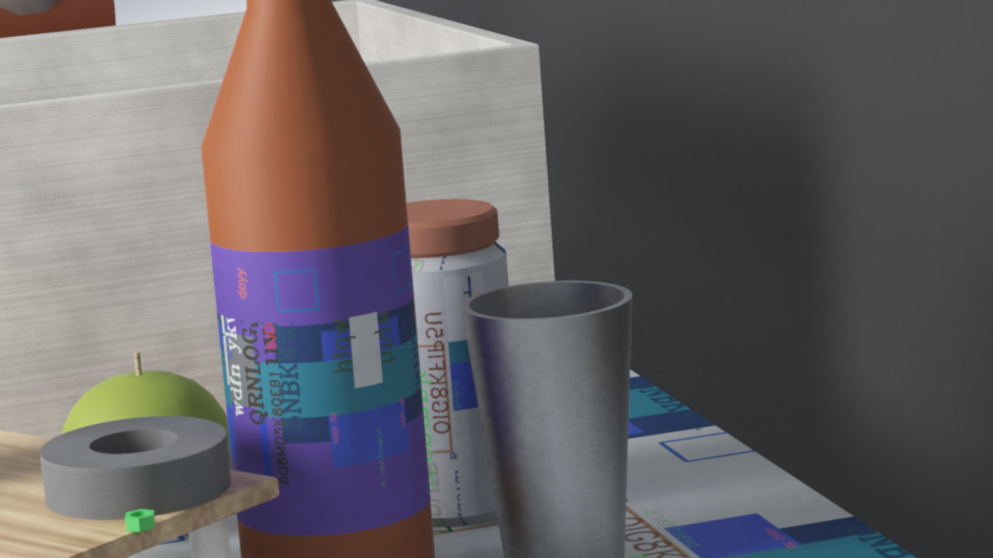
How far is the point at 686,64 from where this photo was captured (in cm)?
166.9

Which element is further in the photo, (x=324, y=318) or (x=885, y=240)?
(x=885, y=240)

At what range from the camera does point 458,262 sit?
109.6cm

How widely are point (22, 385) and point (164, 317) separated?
77 millimetres

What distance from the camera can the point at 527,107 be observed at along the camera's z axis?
134.2 cm

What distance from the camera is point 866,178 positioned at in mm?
1422

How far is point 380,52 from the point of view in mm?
1569

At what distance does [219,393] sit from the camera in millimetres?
1313

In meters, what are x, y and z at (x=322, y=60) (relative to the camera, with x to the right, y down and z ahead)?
(-0.064, -0.081, 0.971)

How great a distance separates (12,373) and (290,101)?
36.6 cm

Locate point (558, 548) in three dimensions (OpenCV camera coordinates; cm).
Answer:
(2.4, 10.5, 102.8)

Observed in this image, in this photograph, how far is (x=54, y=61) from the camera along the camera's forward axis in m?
1.55

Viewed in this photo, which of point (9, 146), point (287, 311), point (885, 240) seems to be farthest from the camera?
point (885, 240)

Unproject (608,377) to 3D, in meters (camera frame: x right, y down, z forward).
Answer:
(0.043, 0.038, 1.016)

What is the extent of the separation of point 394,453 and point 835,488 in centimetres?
57.7

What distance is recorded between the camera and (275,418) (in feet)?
3.24

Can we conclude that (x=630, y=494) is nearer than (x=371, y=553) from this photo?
No

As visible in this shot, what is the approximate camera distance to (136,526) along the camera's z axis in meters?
0.91

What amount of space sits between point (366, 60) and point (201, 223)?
0.33 meters

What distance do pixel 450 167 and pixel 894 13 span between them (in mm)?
244

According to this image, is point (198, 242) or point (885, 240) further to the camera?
point (885, 240)

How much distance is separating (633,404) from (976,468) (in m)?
0.18

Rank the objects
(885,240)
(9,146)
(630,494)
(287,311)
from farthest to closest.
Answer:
(885,240) > (9,146) > (630,494) > (287,311)
